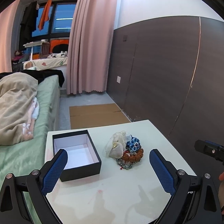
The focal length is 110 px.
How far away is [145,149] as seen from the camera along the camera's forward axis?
33.2 centimetres

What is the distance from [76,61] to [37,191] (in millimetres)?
1633

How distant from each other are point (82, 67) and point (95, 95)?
0.546 meters

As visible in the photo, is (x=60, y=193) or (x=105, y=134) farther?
(x=105, y=134)

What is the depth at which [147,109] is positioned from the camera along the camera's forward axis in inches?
38.43

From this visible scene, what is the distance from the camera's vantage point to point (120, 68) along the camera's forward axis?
54.97 inches

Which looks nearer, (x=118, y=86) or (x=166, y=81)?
(x=166, y=81)

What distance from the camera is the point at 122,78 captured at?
4.473 feet

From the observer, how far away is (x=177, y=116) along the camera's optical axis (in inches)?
26.27

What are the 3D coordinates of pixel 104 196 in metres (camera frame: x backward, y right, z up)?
(-0.186, -0.015, -0.192)

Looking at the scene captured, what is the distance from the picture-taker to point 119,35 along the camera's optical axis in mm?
1281

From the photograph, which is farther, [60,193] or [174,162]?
[174,162]

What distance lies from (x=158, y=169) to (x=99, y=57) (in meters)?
1.697

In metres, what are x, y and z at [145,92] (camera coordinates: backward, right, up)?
(-0.992, 0.324, 0.197)

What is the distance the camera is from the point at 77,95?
172.1 cm

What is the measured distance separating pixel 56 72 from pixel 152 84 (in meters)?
1.096

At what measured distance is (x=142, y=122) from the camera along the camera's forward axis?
1.527 feet
